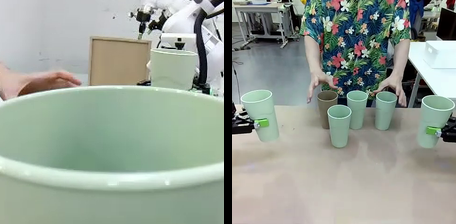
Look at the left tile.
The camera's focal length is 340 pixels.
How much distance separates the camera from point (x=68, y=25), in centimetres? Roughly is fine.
356 centimetres
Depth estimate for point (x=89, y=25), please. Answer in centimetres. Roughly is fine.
356 centimetres
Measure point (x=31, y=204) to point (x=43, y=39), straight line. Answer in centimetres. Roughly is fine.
368 centimetres
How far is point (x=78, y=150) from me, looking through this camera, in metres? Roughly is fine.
0.12 metres
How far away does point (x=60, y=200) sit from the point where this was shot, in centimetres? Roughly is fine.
6 centimetres
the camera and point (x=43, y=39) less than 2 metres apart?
no
